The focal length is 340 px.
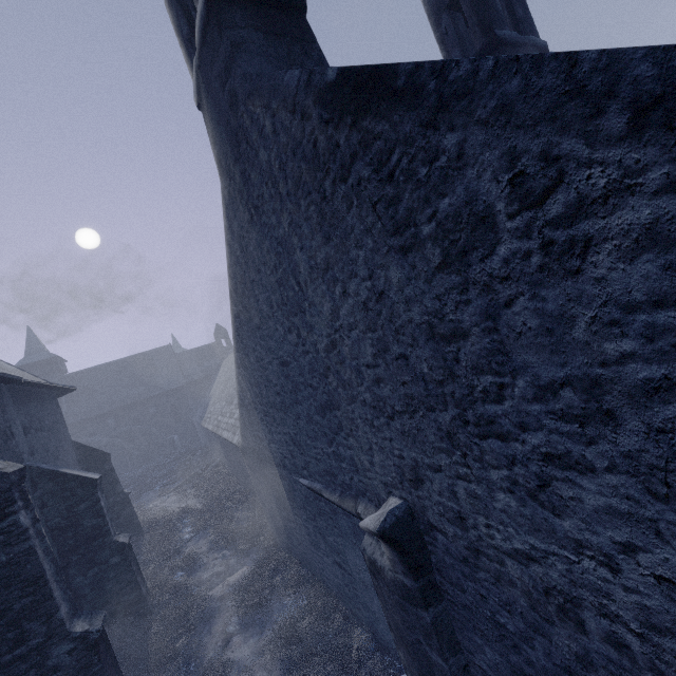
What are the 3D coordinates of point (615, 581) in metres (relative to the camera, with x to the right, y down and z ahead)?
(1.40, 1.23, 1.71)

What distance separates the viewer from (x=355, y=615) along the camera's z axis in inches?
245

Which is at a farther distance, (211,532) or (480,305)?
(211,532)

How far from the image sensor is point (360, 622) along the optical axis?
611cm

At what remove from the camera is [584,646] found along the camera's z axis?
6.64 ft

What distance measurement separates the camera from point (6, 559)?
494 cm

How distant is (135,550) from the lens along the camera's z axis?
12961 mm

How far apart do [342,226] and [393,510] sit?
2.78m

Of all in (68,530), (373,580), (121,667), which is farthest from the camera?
(68,530)

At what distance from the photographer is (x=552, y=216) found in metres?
1.44

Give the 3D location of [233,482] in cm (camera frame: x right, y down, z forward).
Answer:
(-524, 726, 1702)

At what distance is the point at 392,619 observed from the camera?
4133mm

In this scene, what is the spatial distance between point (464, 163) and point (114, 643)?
11328 mm

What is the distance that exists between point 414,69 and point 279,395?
5.17 metres

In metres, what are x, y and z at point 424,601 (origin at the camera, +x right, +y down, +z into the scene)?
(0.85, 2.60, 3.33)

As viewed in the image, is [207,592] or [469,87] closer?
[469,87]

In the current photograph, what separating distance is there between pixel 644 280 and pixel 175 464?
3359 centimetres

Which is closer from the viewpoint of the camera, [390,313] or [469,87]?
[469,87]

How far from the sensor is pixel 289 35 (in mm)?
4453

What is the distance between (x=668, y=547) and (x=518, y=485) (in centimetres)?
70

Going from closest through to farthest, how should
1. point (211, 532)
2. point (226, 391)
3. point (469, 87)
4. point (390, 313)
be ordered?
point (469, 87)
point (390, 313)
point (211, 532)
point (226, 391)

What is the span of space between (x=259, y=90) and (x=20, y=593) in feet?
24.7

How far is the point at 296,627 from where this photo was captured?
6.36m
